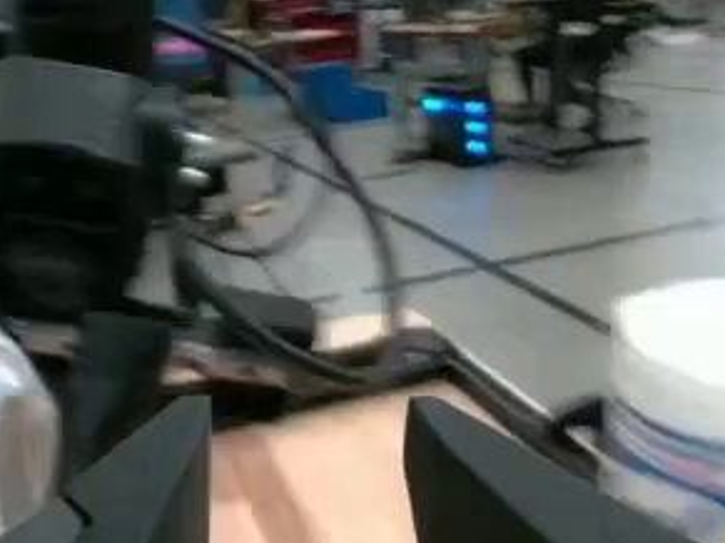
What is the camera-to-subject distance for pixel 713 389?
0.326 m

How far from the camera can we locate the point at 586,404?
0.647 metres

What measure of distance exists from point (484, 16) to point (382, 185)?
122.5cm

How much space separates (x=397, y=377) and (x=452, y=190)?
13.315 ft

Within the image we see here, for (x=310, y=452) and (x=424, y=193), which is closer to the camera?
(x=310, y=452)

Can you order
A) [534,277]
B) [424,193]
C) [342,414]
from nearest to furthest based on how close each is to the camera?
[342,414], [534,277], [424,193]

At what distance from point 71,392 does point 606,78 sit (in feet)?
17.597

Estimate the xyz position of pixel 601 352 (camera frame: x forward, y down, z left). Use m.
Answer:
(2.783, 0.267, -0.762)

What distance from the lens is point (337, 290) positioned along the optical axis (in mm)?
3401

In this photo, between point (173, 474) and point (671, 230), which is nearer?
point (173, 474)

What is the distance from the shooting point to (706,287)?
399 millimetres

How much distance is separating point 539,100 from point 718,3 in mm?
1756

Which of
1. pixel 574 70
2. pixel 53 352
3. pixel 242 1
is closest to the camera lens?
pixel 53 352

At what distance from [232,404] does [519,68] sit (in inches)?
189.22

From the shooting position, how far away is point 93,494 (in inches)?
2.86

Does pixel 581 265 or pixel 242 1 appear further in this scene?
pixel 242 1

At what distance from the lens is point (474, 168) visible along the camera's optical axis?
520.2 cm

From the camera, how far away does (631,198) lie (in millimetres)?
4391

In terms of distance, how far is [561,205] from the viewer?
433.8cm

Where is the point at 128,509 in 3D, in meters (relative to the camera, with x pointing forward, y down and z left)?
(0.068, 0.021, 0.021)

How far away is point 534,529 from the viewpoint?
7.1 centimetres

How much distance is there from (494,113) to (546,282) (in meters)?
2.022

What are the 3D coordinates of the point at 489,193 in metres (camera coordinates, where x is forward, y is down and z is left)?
(4.704, -0.436, -0.685)
